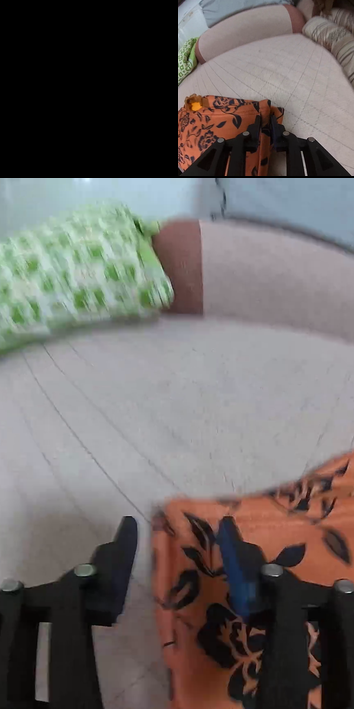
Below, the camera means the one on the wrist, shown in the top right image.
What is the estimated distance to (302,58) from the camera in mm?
274

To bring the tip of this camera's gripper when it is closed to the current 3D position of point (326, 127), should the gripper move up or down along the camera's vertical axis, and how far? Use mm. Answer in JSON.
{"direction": "down", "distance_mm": 33}

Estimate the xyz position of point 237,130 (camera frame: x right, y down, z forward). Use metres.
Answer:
(-0.060, 0.086, 0.151)

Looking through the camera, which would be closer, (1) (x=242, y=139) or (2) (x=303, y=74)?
(1) (x=242, y=139)

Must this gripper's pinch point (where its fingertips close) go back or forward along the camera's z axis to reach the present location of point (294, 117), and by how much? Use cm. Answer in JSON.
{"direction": "forward", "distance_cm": 3.3}

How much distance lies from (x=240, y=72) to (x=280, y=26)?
321mm

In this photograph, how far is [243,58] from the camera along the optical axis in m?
0.36

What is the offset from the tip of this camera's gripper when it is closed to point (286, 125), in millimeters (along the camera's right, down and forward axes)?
(45, 28, 28)

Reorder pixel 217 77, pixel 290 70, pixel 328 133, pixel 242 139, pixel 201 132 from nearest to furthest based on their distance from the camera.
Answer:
pixel 242 139 < pixel 328 133 < pixel 201 132 < pixel 290 70 < pixel 217 77

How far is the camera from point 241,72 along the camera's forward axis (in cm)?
29.8

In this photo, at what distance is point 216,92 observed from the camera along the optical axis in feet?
0.87

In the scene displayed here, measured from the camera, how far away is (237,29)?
363 millimetres

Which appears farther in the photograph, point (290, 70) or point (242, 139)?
point (290, 70)

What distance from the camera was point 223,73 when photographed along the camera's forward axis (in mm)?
327

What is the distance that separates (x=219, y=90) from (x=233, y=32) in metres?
0.34

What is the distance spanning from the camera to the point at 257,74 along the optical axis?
270 mm

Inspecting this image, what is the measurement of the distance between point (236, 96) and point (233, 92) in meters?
0.02

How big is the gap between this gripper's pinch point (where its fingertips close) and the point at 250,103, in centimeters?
7.2

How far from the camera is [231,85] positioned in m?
0.27

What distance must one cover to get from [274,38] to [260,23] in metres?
0.12

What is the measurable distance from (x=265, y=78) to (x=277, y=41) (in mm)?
268

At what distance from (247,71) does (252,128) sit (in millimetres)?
238

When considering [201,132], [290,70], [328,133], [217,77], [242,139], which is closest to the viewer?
[242,139]

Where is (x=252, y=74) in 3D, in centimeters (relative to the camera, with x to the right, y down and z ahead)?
(-4.6, -4.4, 27.5)

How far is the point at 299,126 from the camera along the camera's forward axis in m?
0.14

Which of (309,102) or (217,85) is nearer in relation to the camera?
(309,102)

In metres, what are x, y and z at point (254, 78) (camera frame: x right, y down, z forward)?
(-0.036, -0.029, 0.260)
